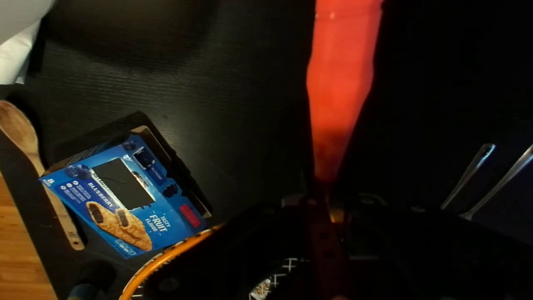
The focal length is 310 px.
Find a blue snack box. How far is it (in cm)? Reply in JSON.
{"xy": [110, 181], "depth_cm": 44.0}
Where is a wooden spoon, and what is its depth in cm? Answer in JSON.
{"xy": [17, 128], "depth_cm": 42.8}
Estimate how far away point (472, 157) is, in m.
0.474
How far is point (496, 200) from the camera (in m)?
0.526
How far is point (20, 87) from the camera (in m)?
0.407
